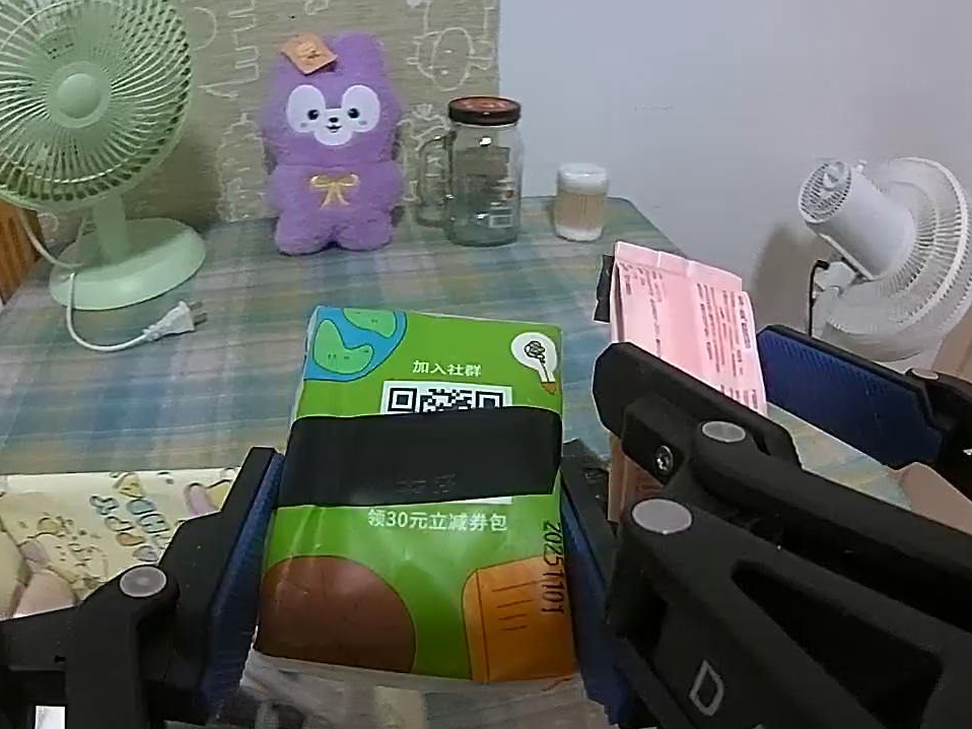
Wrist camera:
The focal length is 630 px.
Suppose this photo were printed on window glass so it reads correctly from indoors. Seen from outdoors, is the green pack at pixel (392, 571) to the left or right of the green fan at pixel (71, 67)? Left.
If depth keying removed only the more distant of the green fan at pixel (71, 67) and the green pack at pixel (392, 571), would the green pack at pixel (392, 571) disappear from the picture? No.
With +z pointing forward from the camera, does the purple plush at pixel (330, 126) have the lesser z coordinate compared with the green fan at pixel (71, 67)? No.
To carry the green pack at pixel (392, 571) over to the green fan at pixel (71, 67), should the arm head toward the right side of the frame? No.
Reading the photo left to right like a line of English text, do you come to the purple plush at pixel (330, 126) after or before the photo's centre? Before.
